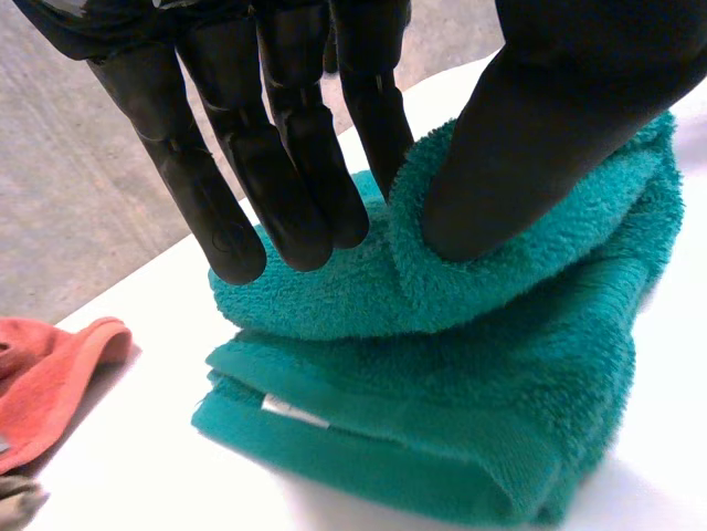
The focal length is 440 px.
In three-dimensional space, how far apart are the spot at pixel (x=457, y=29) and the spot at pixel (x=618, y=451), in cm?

102 cm

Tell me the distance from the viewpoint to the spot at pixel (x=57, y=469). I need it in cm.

26 cm

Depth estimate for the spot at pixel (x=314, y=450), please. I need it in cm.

18 cm

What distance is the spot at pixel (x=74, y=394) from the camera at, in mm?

289 mm

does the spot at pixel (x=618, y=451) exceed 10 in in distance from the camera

no

